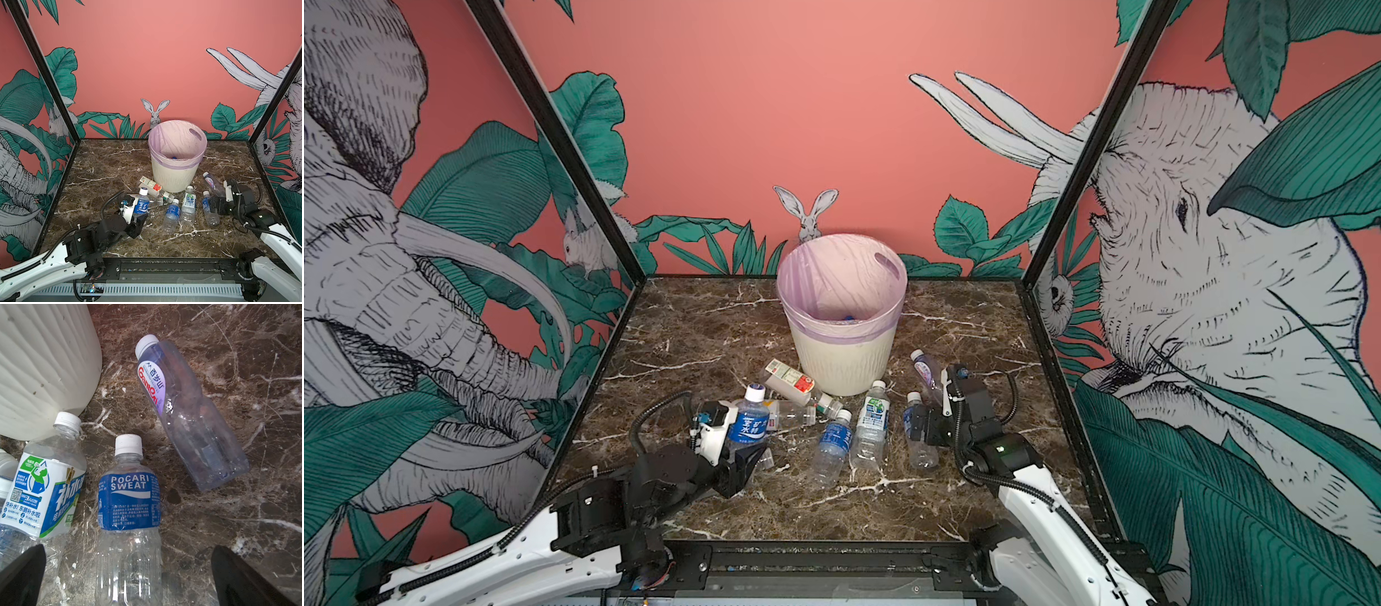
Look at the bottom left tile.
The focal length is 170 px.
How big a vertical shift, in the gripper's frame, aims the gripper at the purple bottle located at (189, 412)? Up: 0.048m.
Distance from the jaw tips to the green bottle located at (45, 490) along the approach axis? Around 0.080m.
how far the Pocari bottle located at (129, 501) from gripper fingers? Around 0.061m.
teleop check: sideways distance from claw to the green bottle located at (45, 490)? Left: 0.080m.
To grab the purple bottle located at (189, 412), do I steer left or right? Right.
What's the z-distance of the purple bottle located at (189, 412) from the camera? Around 0.168m.
